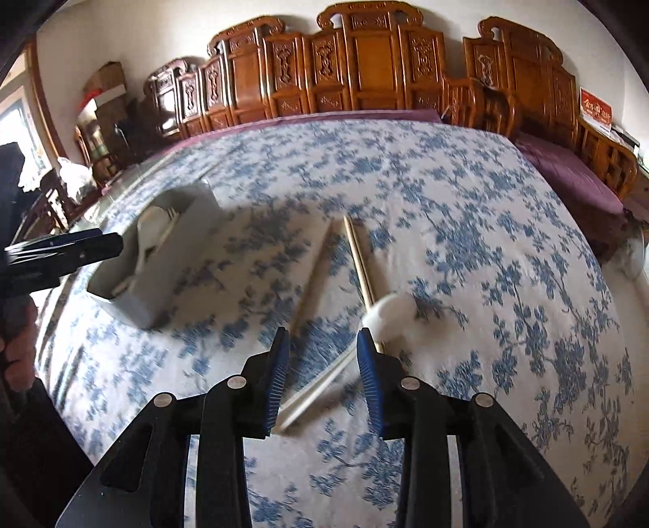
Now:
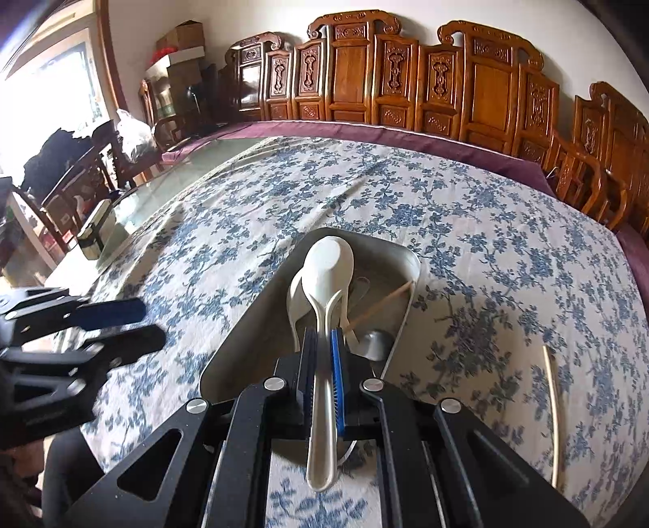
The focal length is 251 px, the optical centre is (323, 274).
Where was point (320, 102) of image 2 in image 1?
[227, 111]
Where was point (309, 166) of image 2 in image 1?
[192, 163]
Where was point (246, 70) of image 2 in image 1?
[162, 98]
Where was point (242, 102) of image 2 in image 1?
[164, 127]
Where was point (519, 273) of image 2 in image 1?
[333, 176]
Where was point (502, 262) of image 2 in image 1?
[316, 173]
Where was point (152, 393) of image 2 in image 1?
[78, 325]
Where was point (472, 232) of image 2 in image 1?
[296, 164]
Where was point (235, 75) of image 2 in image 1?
[154, 104]
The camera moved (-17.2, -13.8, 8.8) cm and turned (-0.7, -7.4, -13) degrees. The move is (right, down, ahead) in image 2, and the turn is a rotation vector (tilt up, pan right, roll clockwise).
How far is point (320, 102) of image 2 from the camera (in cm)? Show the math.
Match in image 1: (227, 111)
Lens distortion: too large to triangulate
Depth by eye: about 114.3 cm
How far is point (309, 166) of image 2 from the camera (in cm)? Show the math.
Match in image 1: (192, 163)
Lens distortion: too large to triangulate
Depth by eye: about 50.0 cm
